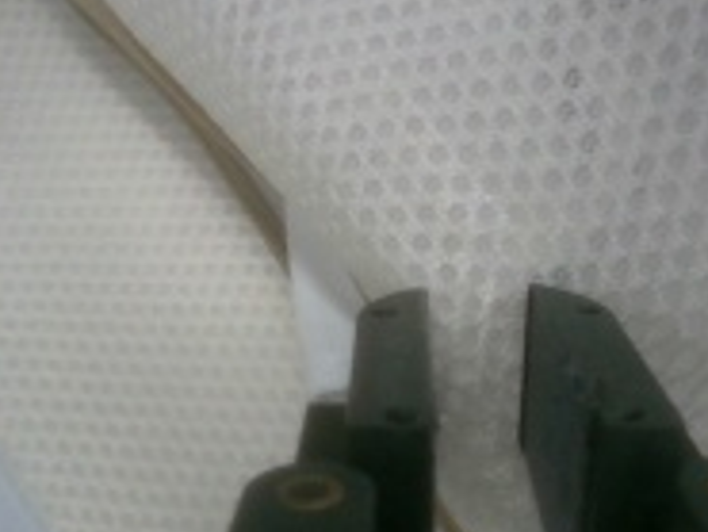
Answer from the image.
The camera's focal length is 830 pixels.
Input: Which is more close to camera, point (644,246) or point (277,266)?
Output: point (644,246)
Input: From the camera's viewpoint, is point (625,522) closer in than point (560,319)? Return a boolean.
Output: true
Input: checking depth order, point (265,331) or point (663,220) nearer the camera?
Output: point (663,220)
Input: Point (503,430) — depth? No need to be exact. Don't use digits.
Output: five inches
